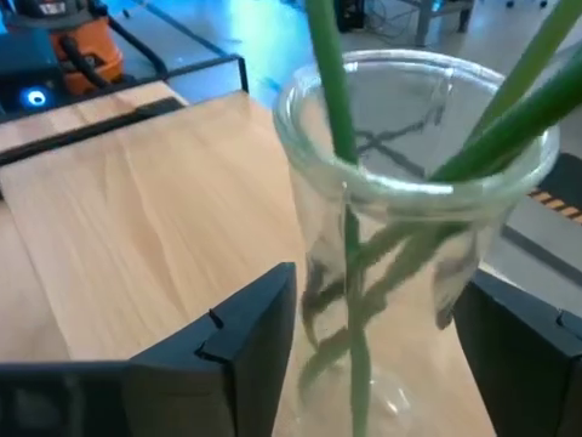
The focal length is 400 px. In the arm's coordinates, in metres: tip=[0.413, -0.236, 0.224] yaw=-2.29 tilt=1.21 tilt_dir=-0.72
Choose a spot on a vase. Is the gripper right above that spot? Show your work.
Vase: at (421, 401)
Spot straight below the gripper: (370, 412)
Error right in the image ~ 0.022 m
Error up in the image ~ 0.004 m
Image right, in the arm's axes = (cos(yaw), sin(yaw)) = (cos(-2.29), sin(-2.29)) = (-0.659, -0.752)
Image up, in the arm's axes = (-sin(yaw), cos(yaw)) = (0.752, -0.659)
Move = error right * image right + error up * image up = 0.022 * (-0.659, -0.752) + 0.004 * (0.752, -0.659) = (-0.011, -0.019) m
New position = tip + move = (0.413, -0.236) + (-0.011, -0.019) = (0.402, -0.255) m
Length of the move = sqrt((-0.011)**2 + (-0.019)**2) = 0.022 m
Lined up (within 0.02 m)? 0.022 >= 0.02, so no
